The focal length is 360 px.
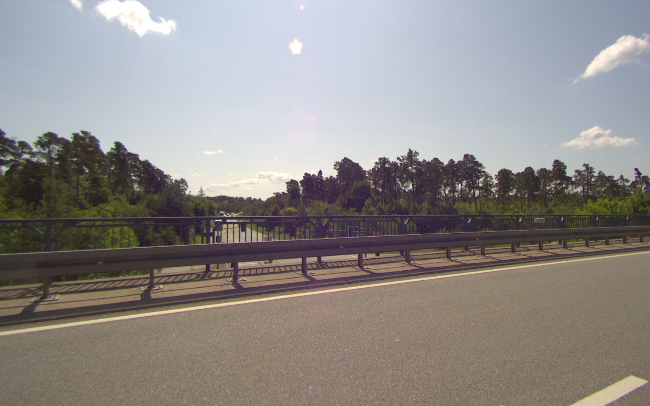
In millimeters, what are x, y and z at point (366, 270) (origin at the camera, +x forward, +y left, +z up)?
(7056, -809, -1269)

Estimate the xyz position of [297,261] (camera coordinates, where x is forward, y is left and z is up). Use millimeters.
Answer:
(7997, 610, -1244)

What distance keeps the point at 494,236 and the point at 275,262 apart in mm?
5742

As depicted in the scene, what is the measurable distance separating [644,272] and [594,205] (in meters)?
29.0

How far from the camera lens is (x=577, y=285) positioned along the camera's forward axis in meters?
6.55

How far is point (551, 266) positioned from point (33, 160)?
81.0 metres

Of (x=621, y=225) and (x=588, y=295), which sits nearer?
(x=588, y=295)

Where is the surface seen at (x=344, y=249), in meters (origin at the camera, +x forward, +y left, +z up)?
(7.01, -0.37, -0.86)

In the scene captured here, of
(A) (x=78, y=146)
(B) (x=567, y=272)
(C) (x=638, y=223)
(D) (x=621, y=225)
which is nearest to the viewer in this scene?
(B) (x=567, y=272)

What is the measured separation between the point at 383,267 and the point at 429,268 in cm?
95

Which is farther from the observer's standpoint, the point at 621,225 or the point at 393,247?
the point at 621,225

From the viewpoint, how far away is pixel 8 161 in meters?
68.2

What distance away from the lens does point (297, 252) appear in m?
6.50

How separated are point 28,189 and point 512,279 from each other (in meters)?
78.7

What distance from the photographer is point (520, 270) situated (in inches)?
307

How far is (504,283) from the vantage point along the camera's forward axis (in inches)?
258

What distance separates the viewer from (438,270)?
24.5 ft

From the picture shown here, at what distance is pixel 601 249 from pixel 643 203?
2260cm

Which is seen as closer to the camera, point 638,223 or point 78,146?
point 638,223

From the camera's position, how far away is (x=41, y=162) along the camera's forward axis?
214ft

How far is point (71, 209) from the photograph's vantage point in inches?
689

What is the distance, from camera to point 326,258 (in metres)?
8.39

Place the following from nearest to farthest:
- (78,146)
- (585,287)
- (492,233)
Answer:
(585,287)
(492,233)
(78,146)
